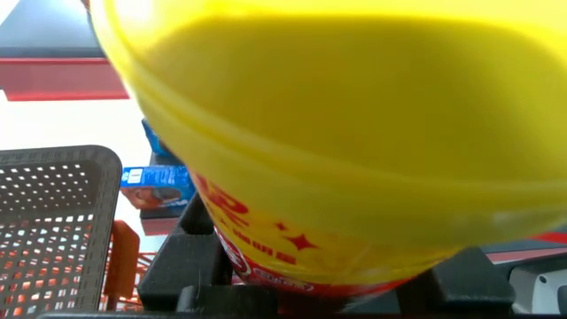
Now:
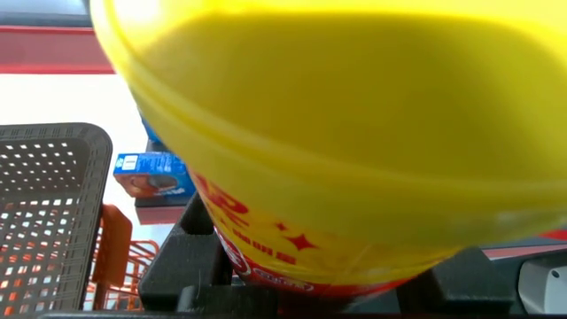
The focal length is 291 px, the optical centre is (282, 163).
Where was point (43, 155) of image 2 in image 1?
[58, 176]
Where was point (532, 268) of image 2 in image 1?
[522, 273]
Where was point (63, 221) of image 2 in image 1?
[75, 237]
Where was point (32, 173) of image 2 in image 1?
[46, 192]
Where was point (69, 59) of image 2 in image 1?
[81, 87]
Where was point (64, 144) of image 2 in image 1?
[77, 166]
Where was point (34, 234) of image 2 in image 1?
[49, 249]
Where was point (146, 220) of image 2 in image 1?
[151, 231]
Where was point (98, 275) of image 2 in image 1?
[110, 288]
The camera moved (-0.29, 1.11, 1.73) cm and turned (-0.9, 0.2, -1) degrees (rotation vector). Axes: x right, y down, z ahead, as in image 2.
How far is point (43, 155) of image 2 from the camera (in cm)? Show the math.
In image 1: (58, 176)
Lens distortion: small
Without the rotation = (58, 176) rotated by (0.9, -0.2, 1) degrees = (56, 168)
Parallax in x = 56 - 43 = 13 px
Pixels from centre = 56 - 282 = -226 px
Depth = (focal length * move right - pixels from centre * move ahead) / parallax = (291 * (-0.29) - (-226) * 1.73) / 13 = (-84.39 - (-390.98)) / 13 = 306.59 / 13 = 23.6 cm
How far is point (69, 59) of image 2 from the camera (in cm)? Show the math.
In image 1: (81, 87)
Lens distortion: small
Without the rotation = (81, 87) rotated by (0.9, -0.2, 1) degrees = (80, 78)
Parallax in y = 78 - 59 = 19 px
Pixels from centre = 78 - 163 = -85 px
Depth = (focal length * move down - pixels from centre * move ahead) / parallax = (291 * 1.11 - (-85) * 1.73) / 19 = (323.01 - (-147.05)) / 19 = 470.06 / 19 = 24.7 cm
